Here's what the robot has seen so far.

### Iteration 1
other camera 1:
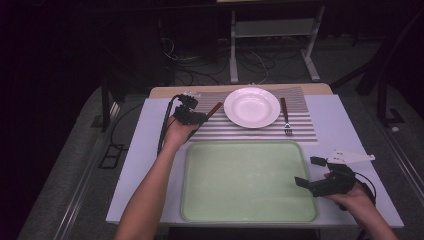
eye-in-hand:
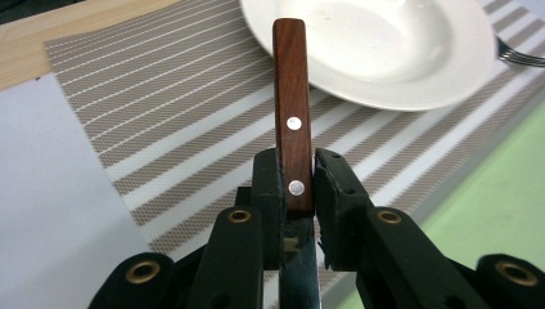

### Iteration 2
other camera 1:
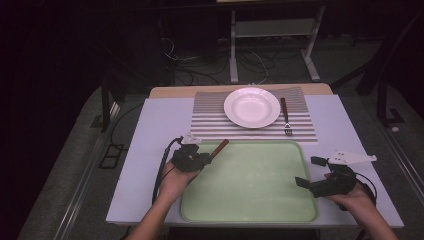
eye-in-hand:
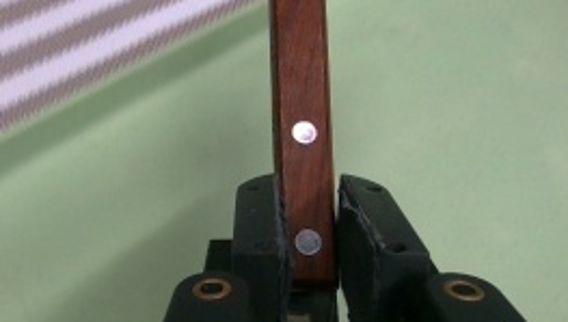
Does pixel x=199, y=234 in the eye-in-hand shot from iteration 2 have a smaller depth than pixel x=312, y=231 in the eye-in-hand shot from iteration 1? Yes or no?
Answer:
No
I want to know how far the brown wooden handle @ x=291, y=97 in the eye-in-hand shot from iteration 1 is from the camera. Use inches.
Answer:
4.1
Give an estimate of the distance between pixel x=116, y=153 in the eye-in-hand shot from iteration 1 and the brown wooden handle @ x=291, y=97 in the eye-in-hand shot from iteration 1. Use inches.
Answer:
5.3
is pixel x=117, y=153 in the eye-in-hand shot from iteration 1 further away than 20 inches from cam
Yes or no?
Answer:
No
